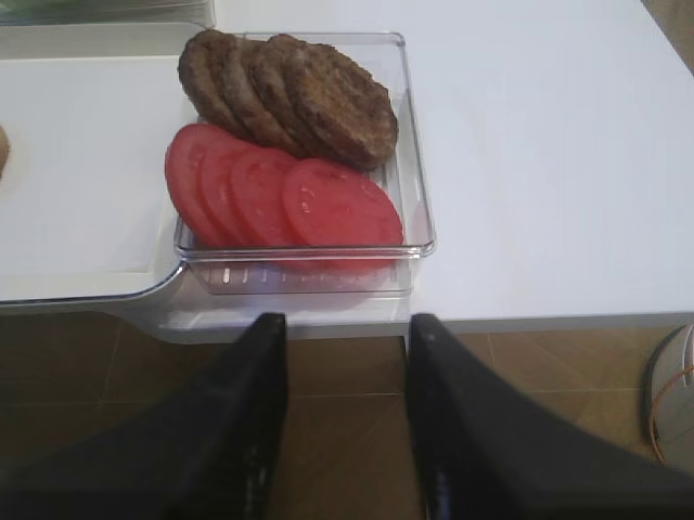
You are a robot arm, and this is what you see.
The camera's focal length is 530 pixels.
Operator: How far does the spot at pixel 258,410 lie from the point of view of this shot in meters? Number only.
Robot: 0.091
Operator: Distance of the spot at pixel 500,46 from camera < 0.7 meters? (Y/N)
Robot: Y
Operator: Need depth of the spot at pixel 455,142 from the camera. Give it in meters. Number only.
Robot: 0.387
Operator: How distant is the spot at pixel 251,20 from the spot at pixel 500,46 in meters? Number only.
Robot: 0.219
